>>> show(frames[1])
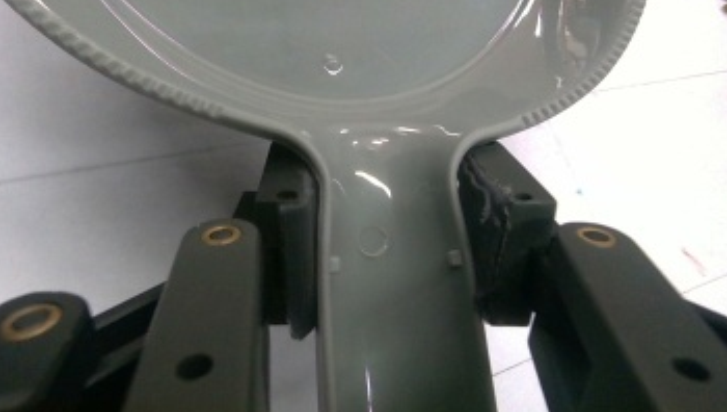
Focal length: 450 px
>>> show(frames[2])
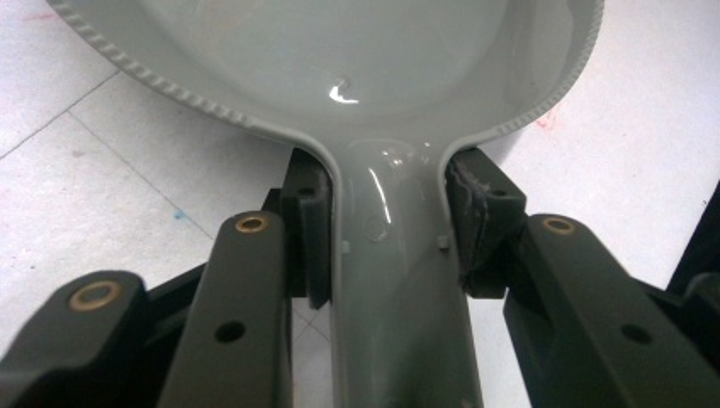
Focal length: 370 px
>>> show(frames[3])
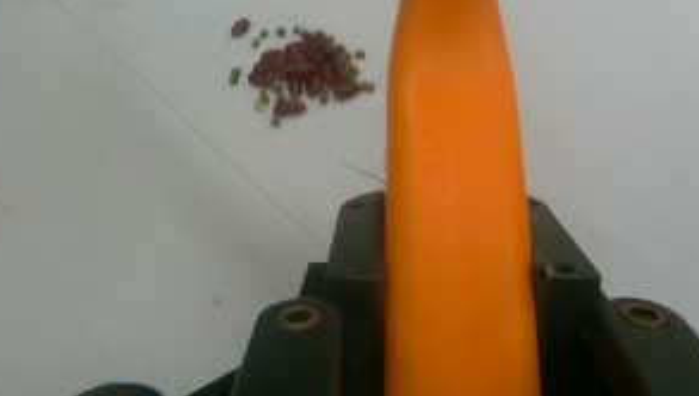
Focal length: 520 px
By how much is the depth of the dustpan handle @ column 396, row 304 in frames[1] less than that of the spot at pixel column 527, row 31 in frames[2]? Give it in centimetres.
4.0
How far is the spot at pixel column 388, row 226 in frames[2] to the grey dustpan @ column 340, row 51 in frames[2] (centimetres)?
6.3
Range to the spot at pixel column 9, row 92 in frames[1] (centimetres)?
12.9
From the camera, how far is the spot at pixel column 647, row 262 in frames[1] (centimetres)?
7.3
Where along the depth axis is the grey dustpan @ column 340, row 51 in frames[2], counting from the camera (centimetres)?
11.8
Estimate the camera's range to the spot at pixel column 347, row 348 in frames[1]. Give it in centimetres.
8.5
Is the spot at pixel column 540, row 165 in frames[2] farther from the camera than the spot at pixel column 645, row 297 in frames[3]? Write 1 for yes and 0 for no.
0
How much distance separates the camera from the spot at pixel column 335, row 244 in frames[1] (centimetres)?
9.1
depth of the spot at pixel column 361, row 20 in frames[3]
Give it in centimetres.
29.9
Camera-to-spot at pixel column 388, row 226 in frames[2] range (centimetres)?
8.9
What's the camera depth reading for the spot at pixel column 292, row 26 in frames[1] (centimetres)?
11.7
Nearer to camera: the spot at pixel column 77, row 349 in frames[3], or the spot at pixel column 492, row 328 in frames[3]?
spot at pixel column 492, row 328 in frames[3]
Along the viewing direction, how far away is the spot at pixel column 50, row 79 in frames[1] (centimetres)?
13.4
